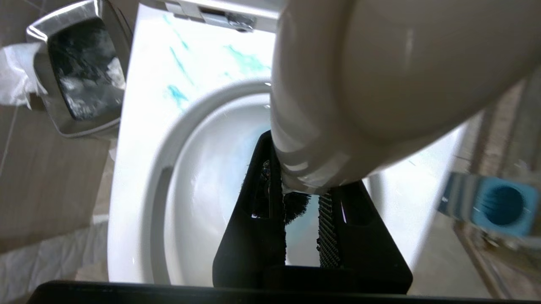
**Less than 570 mm between the lens and the spot at (230,90)?**
yes

**How far back from the lens is the spot at (74,98) in mm?**
about 494 mm

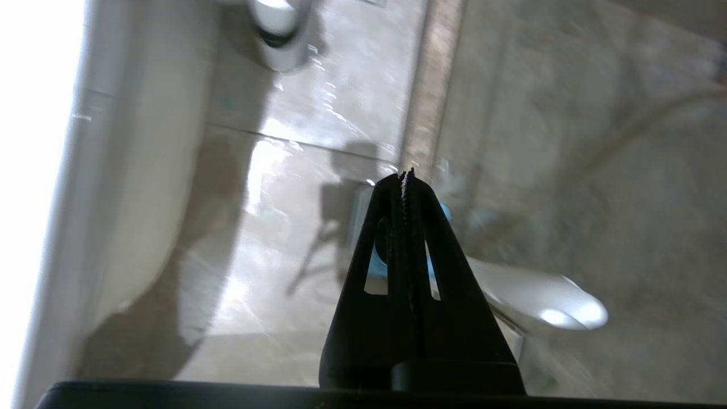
**Less than 2000 mm between the lens and the spot at (670,234)?**
yes

**How far back from the lens is the spot at (533,33) in mm?**
about 572 mm

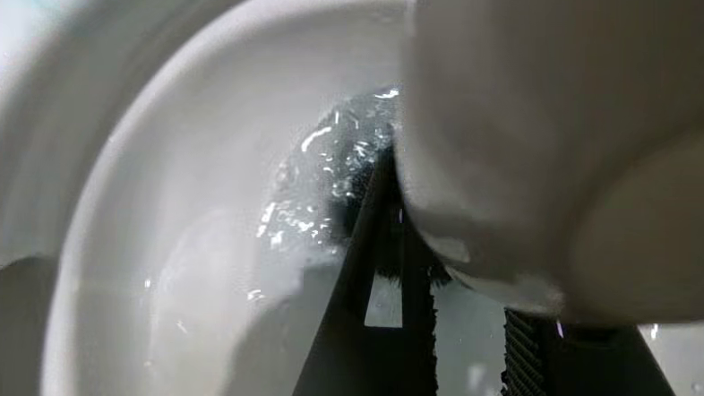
**Less than 300 mm between the lens and the spot at (72,204)?**
yes

**How far back from the lens is the spot at (0,323) in mm?**
about 207 mm

